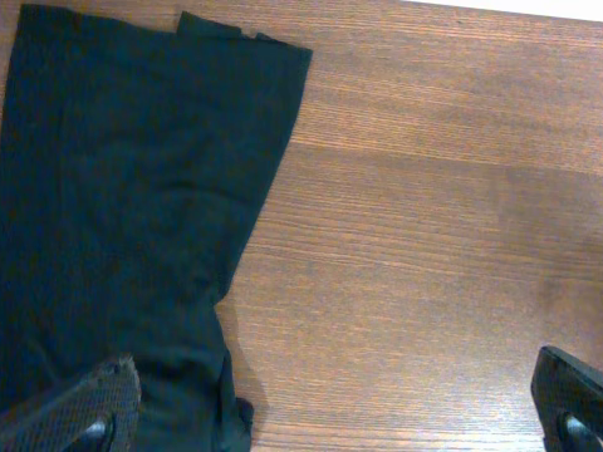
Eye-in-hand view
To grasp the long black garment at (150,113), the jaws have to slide left.
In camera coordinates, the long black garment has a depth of 36cm.
